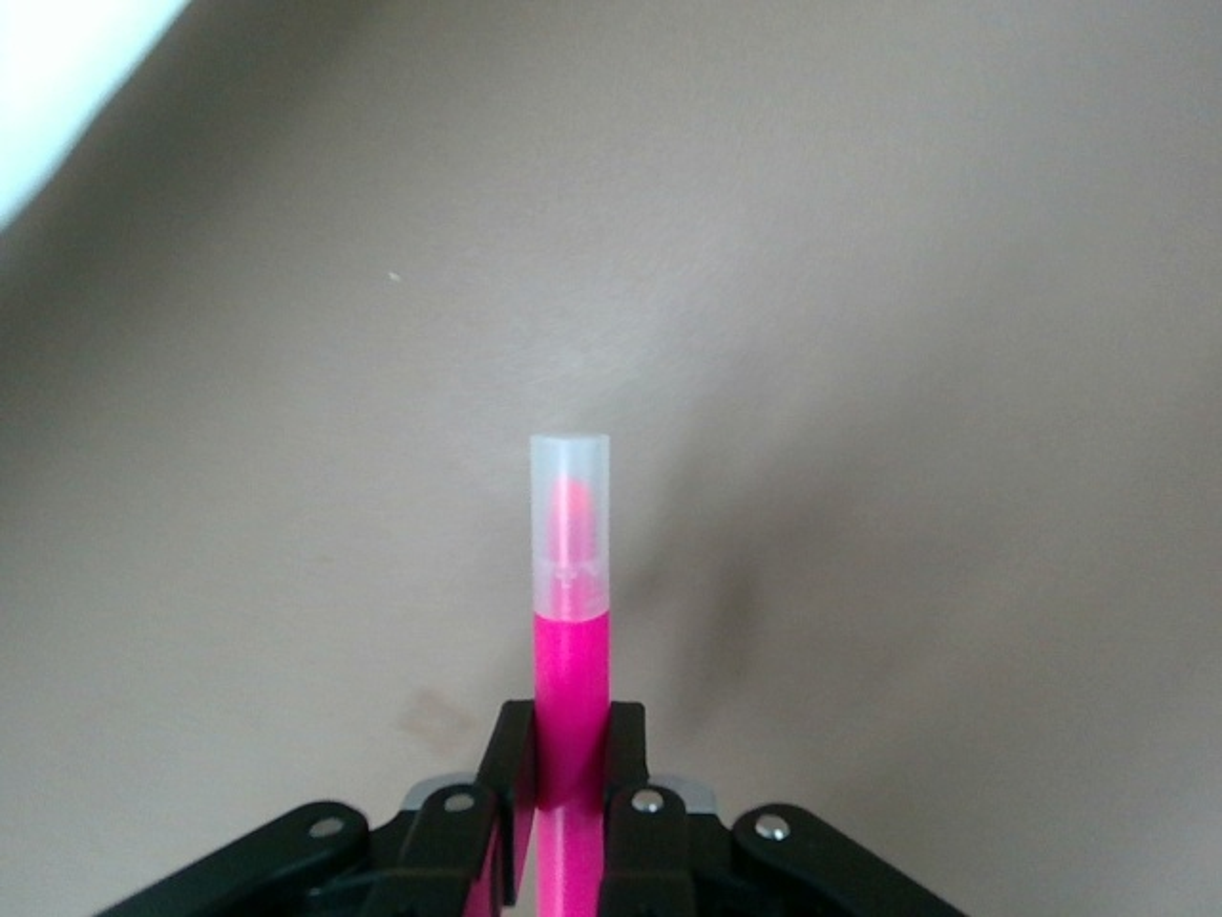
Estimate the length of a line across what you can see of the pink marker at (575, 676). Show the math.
Physical size ~ 1.5 cm
Endpoints: (535, 676), (608, 676)
Size in the image = 608 - 535 = 73 px
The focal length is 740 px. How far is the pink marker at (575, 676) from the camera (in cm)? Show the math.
Distance = focal length * physical size / size in the image = 740 * 1.5 / 73 = 15.2 cm
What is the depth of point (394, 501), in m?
0.314
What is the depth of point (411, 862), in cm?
9.8
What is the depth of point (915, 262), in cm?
29.8
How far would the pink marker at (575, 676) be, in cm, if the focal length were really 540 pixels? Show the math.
Distance = focal length * physical size / size in the image = 540 * 1.5 / 73 = 11.1 cm
